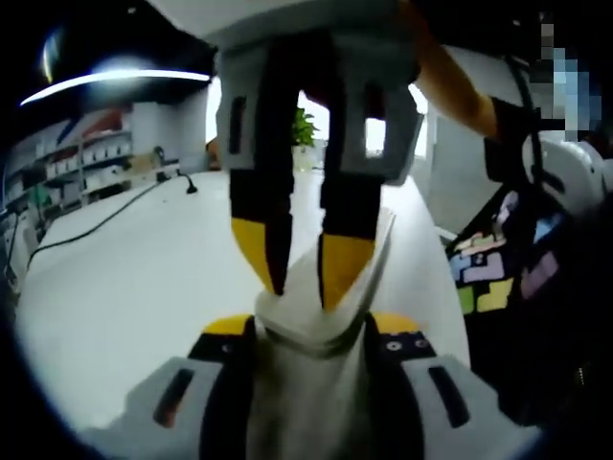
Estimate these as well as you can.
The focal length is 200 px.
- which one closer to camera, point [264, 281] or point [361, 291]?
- Point [264, 281].
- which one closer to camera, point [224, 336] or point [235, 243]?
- Point [224, 336].
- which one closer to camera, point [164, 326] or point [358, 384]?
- Point [358, 384].
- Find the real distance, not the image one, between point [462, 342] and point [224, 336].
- 14.6 cm.
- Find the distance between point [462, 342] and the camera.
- 9.0 cm.
